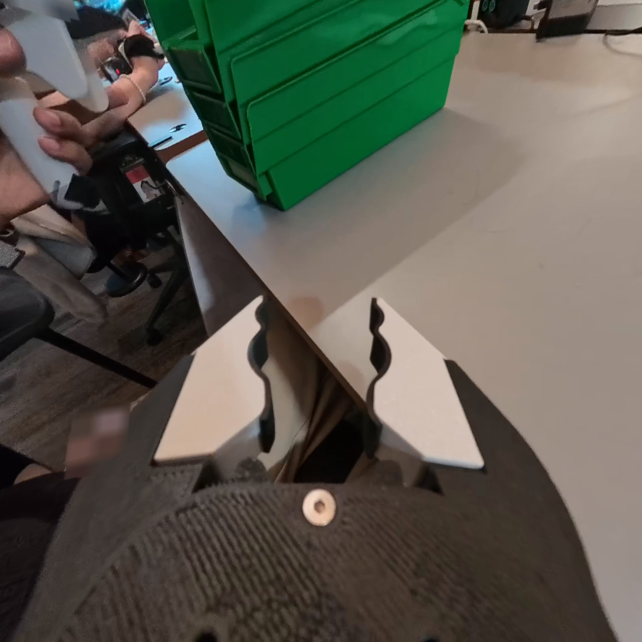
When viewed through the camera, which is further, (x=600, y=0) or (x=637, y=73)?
(x=600, y=0)

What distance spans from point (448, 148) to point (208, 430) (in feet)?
1.18

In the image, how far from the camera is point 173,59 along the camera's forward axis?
0.22 m

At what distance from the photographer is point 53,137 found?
0.22 meters

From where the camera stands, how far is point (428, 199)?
25.7cm

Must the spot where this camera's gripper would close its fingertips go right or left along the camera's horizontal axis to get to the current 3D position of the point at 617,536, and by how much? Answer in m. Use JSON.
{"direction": "right", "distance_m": 0.123}

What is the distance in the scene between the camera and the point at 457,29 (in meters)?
0.29

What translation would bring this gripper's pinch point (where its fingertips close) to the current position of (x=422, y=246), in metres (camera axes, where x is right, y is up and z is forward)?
(0.085, 0.048, 0.073)

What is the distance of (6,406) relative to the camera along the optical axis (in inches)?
48.07

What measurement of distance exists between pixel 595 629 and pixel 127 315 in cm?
168.7

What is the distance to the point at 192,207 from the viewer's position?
58.6 centimetres

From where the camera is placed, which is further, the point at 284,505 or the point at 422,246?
the point at 422,246

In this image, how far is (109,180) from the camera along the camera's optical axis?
71.1cm

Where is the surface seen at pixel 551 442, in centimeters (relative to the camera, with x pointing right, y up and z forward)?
(11.5, -6.0, 13.4)

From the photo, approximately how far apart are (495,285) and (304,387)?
0.624ft

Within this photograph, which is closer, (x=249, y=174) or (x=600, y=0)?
(x=249, y=174)

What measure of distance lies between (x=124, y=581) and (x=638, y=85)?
1.724ft

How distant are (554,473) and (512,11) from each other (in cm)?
69.8

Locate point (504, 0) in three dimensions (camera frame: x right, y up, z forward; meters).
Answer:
(0.301, 0.526, 0.442)

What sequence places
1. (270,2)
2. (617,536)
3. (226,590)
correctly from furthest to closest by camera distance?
(270,2)
(617,536)
(226,590)

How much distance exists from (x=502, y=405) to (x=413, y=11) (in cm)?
35.2

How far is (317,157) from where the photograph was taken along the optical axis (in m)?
0.28

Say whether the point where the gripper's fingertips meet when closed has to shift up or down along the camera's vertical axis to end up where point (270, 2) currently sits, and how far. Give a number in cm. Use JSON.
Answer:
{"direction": "up", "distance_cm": 20.3}

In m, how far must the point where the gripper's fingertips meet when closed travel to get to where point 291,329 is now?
0.17

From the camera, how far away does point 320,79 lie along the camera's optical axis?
23.4 centimetres

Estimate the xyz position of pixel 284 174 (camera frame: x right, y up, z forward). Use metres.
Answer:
(-0.037, 0.147, 0.269)

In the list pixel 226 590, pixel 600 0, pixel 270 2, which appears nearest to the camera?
pixel 226 590
